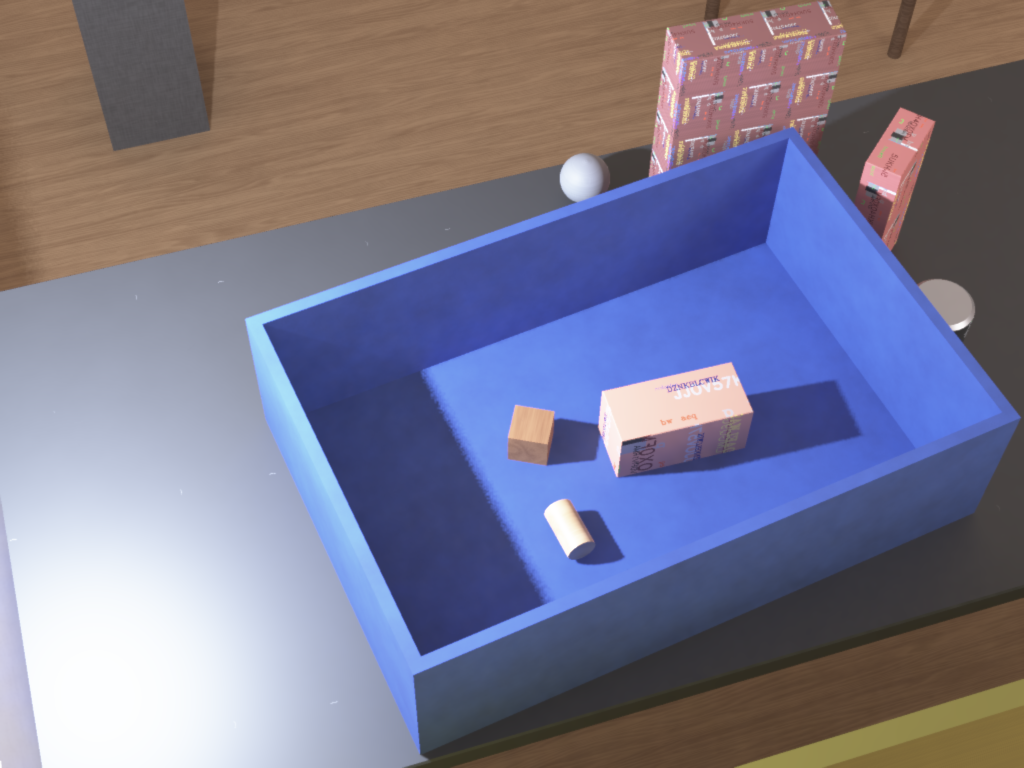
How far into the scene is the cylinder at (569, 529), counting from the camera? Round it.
about 1.5 m
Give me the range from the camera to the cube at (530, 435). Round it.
about 1.6 m
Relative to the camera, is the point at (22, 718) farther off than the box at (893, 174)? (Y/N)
N
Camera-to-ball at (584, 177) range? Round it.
about 1.8 m
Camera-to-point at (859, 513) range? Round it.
about 1.5 m
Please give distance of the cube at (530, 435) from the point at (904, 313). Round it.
about 0.4 m
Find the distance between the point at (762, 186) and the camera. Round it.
about 1.7 m
